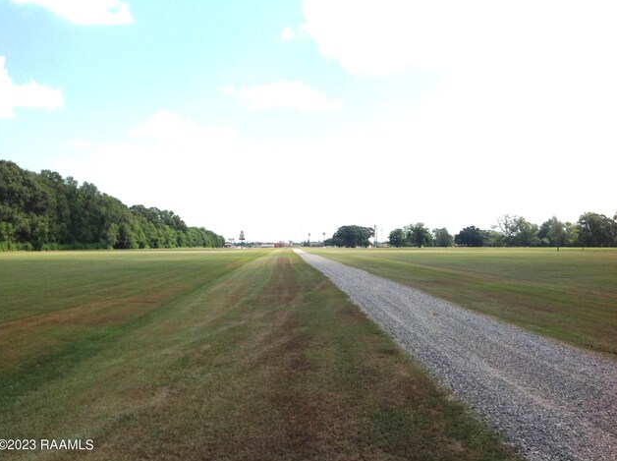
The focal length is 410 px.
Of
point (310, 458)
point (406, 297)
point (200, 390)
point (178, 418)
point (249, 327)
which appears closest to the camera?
point (310, 458)

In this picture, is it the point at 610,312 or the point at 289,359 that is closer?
the point at 289,359

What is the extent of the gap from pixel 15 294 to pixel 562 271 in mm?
36865

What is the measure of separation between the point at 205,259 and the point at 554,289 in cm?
4205

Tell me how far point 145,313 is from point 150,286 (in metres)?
8.06

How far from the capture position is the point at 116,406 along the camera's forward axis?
675cm

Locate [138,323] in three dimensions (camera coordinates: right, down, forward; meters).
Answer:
(-5.57, 3.06, 13.46)

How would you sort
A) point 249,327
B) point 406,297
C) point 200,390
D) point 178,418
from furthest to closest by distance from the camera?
point 406,297 > point 249,327 > point 200,390 > point 178,418

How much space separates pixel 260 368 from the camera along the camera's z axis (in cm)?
853

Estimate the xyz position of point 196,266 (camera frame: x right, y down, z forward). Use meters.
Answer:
(-10.64, 3.50, 39.29)

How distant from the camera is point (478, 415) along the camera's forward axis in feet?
19.8

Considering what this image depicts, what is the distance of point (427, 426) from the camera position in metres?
5.73

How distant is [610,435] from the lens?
5.37m

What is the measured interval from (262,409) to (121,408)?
2.33 metres

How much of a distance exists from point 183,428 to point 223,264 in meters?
37.8

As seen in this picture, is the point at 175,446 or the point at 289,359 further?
the point at 289,359

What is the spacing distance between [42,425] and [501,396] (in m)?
7.19

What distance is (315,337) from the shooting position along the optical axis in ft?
36.0

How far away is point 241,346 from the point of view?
10.2 metres

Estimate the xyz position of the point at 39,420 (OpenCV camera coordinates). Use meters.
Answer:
(-4.16, 2.94, 6.38)

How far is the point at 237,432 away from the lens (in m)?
5.67

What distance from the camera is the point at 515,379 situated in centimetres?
753
